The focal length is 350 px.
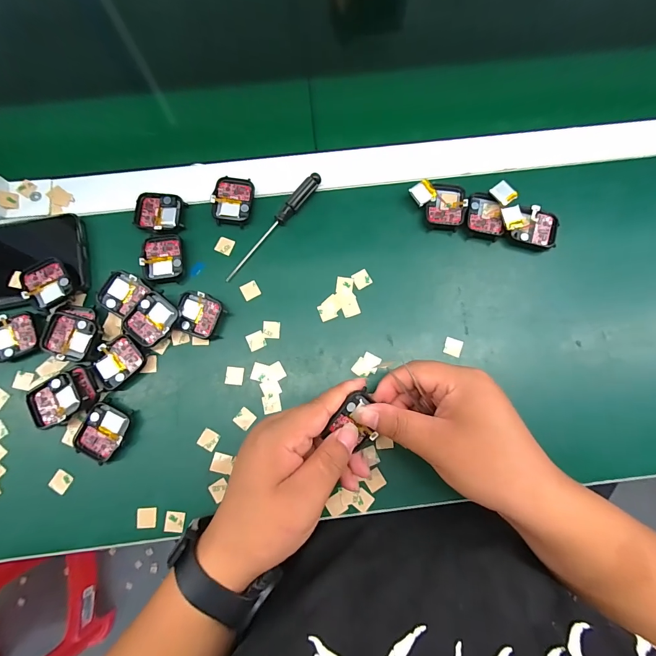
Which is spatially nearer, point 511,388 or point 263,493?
point 263,493

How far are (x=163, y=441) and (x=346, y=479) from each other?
0.162 meters

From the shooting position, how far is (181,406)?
11.99 inches

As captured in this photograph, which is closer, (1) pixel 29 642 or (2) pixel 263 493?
(2) pixel 263 493

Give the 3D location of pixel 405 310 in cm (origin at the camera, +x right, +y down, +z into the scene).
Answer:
(7.2, -1.6, 32.5)

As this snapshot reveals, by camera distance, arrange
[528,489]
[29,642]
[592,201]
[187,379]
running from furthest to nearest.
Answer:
[29,642]
[592,201]
[187,379]
[528,489]

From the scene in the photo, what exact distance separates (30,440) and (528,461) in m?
0.389

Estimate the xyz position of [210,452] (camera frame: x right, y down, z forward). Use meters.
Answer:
(-0.101, 0.106, 0.300)

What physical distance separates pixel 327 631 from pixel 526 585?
13.3 cm

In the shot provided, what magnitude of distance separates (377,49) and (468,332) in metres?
0.918

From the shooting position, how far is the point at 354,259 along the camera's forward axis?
33.3cm

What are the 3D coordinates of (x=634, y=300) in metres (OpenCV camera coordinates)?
(0.291, -0.026, 0.332)

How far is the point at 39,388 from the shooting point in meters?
0.294

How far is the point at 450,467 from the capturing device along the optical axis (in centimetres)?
23.3

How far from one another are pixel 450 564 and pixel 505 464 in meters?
0.089

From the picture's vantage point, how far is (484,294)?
331 mm

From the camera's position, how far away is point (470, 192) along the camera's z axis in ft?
1.107

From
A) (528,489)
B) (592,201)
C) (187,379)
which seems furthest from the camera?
(592,201)

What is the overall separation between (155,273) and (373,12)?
0.912 meters

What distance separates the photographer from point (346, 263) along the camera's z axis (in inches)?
13.09

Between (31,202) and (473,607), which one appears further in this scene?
(31,202)

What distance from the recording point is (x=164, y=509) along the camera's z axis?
0.960 ft

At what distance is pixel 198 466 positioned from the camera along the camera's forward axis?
29.7cm
